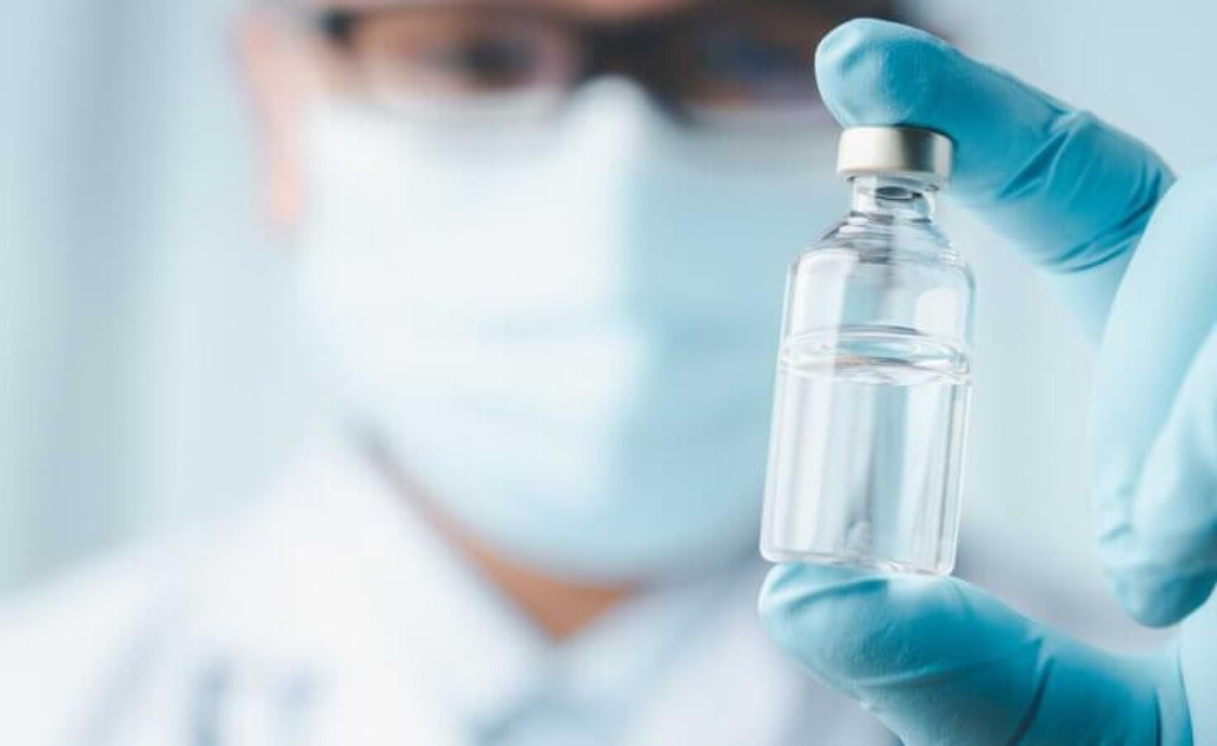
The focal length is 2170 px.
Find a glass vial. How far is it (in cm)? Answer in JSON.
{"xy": [873, 373], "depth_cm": 32.7}
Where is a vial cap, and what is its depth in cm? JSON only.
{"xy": [895, 153], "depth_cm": 29.8}
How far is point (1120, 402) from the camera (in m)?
0.30
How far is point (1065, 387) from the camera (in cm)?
47.6
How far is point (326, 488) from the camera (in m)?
0.48
